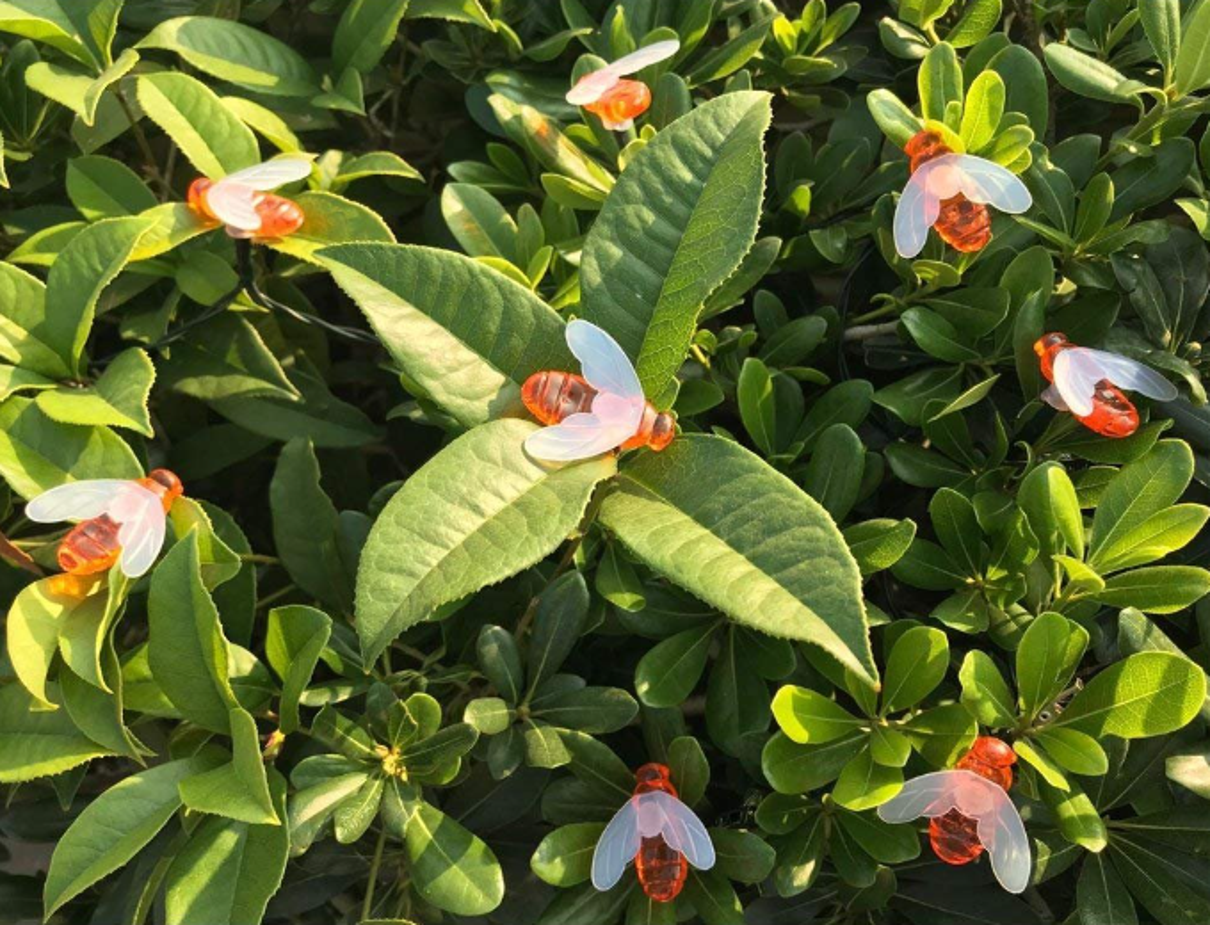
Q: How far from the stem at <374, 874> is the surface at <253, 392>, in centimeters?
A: 15.6 centimeters.
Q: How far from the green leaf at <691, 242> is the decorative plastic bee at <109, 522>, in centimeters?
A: 17.3 centimeters.
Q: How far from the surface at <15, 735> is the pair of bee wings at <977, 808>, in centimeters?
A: 26.2 centimeters.
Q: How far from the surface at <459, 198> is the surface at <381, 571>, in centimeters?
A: 17.1 centimeters.
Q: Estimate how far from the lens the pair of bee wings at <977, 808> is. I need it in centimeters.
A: 46.4 centimeters.
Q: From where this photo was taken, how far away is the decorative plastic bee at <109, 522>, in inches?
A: 19.5 inches.
